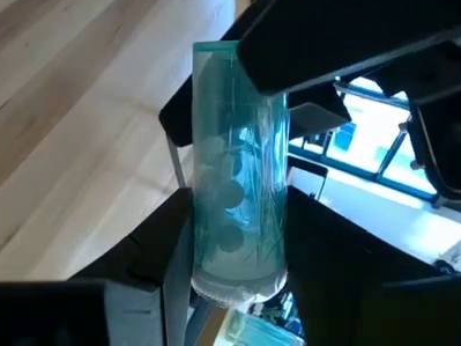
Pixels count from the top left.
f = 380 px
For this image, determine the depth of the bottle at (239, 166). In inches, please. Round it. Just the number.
4

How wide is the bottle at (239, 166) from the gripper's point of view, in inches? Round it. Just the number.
1

